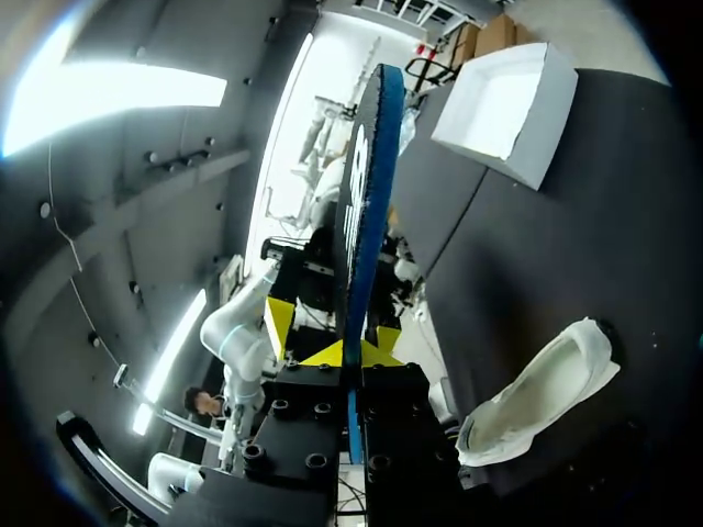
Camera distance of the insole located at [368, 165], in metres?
0.060
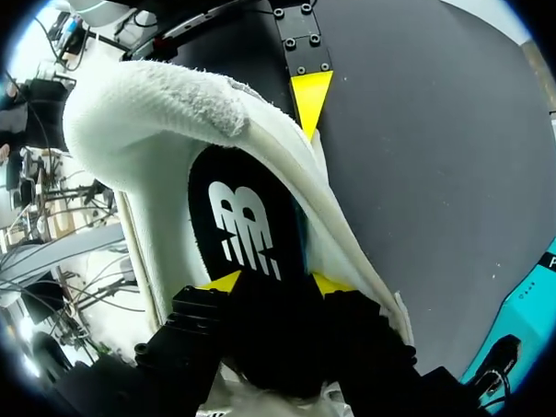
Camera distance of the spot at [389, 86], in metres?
0.103
